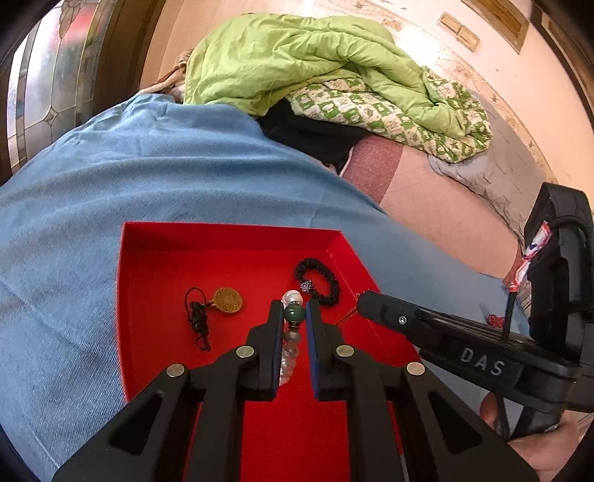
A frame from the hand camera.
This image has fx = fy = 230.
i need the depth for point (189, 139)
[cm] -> 30.2 cm.
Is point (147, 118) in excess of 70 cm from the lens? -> No.
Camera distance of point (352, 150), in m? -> 0.525 m.
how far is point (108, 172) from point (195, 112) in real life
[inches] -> 10.1 in.
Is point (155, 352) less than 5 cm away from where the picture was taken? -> No.
